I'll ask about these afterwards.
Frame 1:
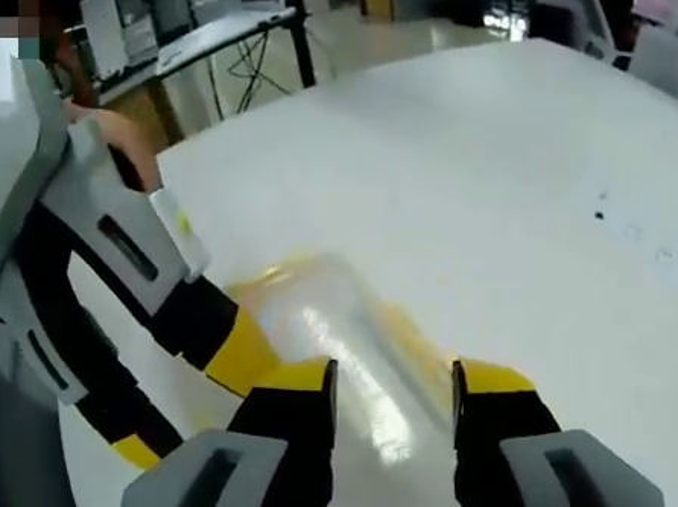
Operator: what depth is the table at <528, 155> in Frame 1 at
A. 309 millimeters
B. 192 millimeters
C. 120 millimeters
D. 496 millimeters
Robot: A.
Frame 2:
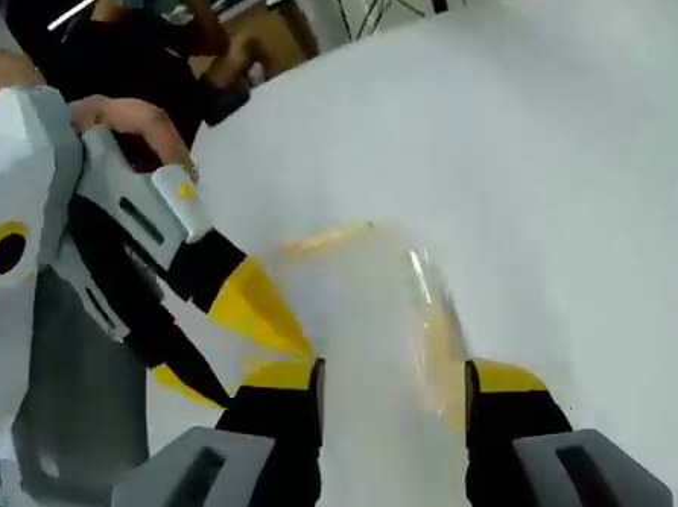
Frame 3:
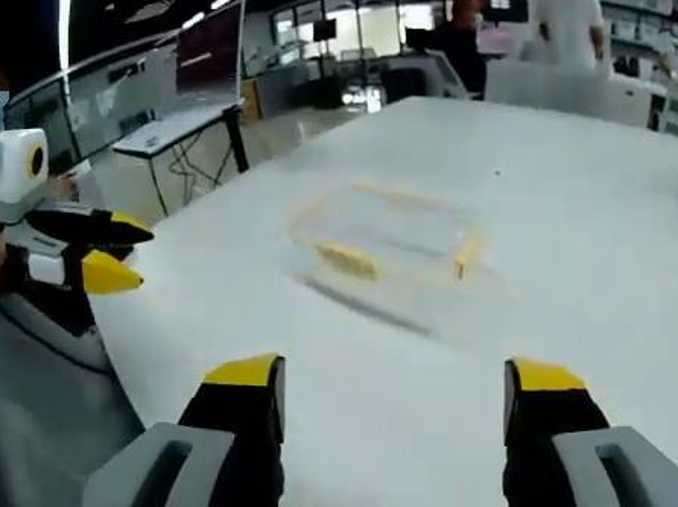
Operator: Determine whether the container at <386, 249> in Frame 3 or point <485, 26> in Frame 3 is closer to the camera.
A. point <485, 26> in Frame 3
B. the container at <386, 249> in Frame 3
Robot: B.
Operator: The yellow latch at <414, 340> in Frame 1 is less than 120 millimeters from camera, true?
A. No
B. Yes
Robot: A.
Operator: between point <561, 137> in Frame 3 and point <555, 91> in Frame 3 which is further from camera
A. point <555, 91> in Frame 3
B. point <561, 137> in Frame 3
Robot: A.
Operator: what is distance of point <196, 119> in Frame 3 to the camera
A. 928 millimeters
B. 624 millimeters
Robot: B.
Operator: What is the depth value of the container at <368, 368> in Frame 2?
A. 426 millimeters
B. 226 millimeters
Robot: B.
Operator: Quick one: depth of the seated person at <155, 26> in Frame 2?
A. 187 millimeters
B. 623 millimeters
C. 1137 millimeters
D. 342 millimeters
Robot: B.
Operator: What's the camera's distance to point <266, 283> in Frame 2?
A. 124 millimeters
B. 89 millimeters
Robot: A.
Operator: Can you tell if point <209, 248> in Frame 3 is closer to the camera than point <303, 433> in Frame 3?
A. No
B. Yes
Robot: A.
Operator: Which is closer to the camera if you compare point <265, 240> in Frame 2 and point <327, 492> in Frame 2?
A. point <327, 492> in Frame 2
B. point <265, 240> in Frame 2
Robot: A.
